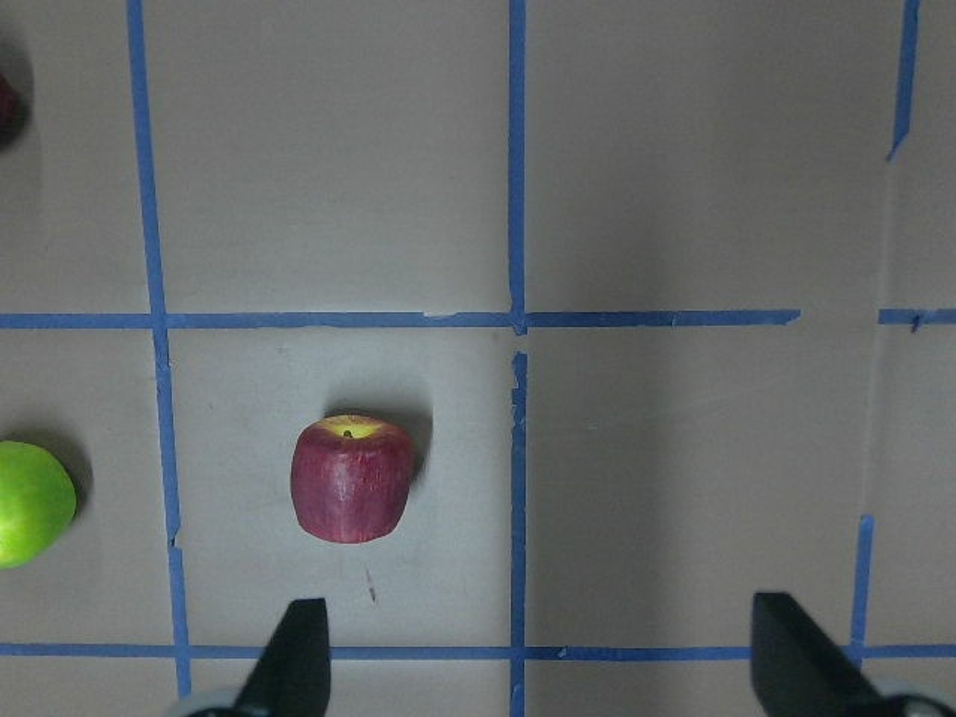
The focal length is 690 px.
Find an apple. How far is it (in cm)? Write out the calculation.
Location: (353, 462)
Edge pixels: (353, 416), (353, 542)
Size in the image = 542 − 416 = 126 px
Real size ≈ 8.1 cm
Distance from the camera = focal length × real size / size in the image = 690 × 8.1 / 126 = 44.4 cm
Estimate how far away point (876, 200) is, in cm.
44.3
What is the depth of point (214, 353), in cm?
46.6
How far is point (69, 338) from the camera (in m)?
0.466
